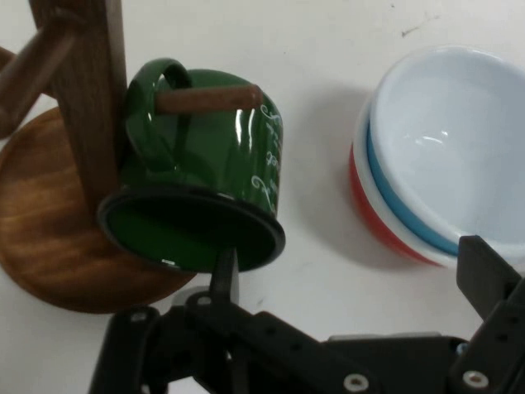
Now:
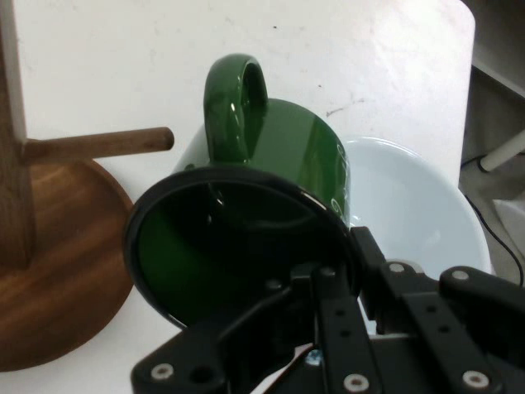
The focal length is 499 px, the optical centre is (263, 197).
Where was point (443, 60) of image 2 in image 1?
out of view
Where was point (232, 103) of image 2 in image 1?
moved
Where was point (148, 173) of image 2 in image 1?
hidden
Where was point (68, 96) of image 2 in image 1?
[150, 40]
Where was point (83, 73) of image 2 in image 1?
[161, 16]
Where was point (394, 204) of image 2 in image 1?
[486, 116]
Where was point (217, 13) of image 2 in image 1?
out of view
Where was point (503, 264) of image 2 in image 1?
out of view
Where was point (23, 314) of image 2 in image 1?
hidden
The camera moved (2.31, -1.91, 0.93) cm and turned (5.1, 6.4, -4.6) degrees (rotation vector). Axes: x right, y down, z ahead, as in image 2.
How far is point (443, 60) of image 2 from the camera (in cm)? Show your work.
In image 1: out of view, so can't triangulate
Depth ≈ 56.3 cm
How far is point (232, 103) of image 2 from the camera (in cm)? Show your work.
In image 1: it moved, so can't triangulate
Depth ≈ 16.2 cm
